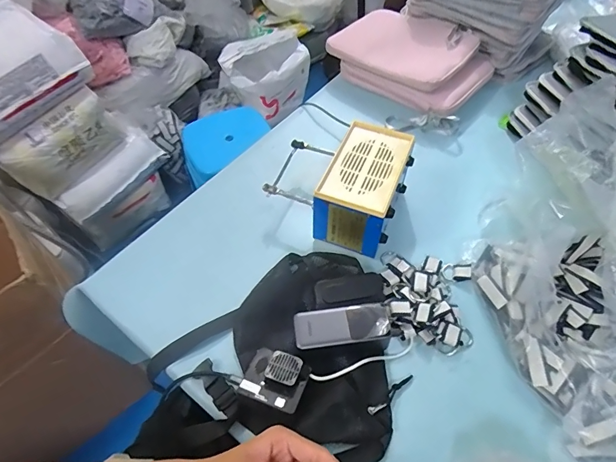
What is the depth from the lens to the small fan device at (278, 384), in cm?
50.9
